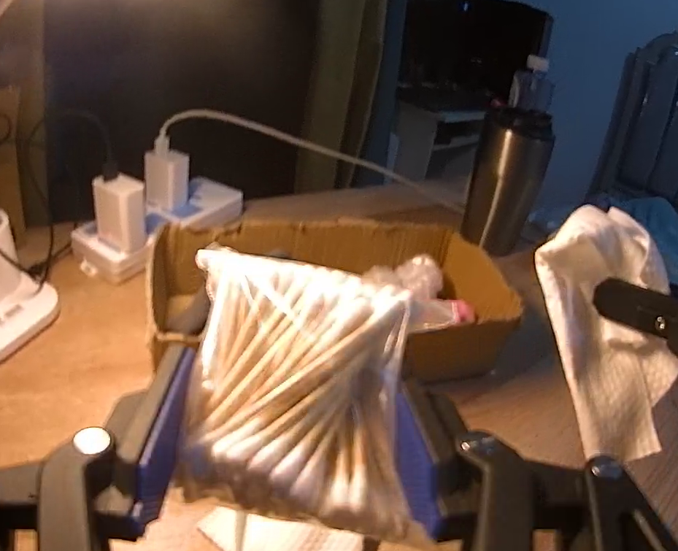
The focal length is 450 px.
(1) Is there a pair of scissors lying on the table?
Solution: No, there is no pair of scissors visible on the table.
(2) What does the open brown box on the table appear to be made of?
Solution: Corrugated cardboard
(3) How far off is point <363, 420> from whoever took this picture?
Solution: approximately 0.108 m
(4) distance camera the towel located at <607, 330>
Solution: approximately 0.180 m
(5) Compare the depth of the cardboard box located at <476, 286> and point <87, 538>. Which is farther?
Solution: the cardboard box located at <476, 286>
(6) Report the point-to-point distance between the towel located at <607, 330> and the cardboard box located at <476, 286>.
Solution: approximately 0.196 m
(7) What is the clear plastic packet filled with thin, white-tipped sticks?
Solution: It is a bag of cotton swabs.
